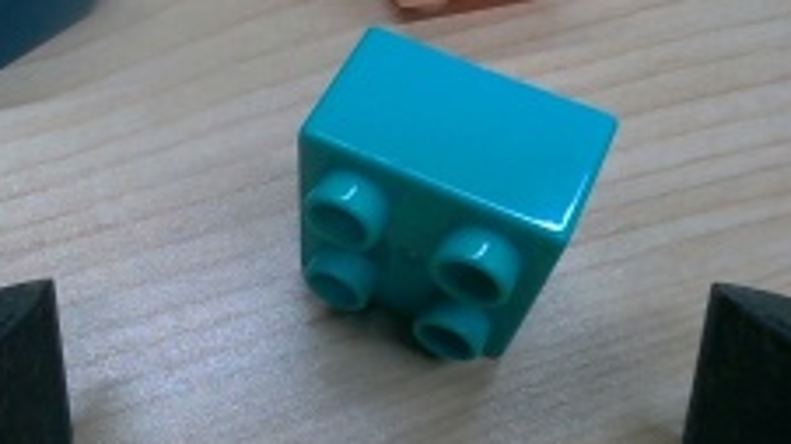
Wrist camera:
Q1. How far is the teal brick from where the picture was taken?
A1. 8.3 centimetres

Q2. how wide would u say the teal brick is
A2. 3.1 centimetres

